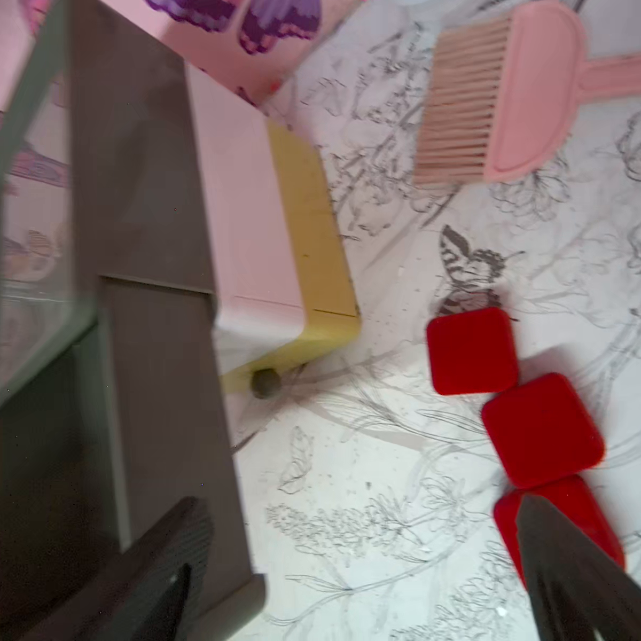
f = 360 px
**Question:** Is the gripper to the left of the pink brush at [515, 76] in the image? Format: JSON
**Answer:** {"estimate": true}

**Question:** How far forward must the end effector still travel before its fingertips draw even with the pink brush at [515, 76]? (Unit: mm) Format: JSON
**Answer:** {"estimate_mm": 243}

